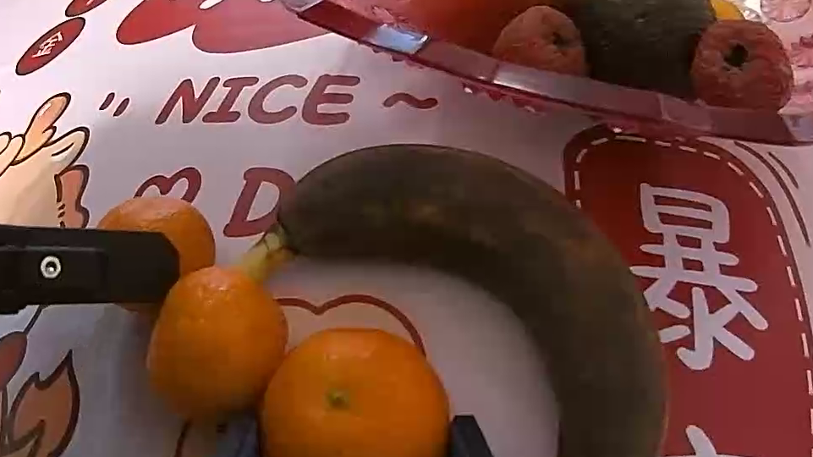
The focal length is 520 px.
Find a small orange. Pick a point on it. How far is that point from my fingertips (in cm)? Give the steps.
Where the fingertips would meet: at (357, 436), depth ≈ 12.9 cm
Small orange: at (353, 407), depth ≈ 10.5 cm
Ahead = object depth - fingertip depth = 10.5 - 12.9 = -2.4 cm
Right of the fingertips ≈ -0.1 cm
Down from the fingertips ≈ -1.3 cm
Straight-line distance = √(ahead² + right² + down²) = √((-2.4)² + (-0.1)² + (-1.3)²) = 2.7 cm
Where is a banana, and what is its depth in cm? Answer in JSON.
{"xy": [461, 212], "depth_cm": 13.5}
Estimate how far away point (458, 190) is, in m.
0.137
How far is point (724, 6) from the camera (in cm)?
14.7
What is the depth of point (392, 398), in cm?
10.6
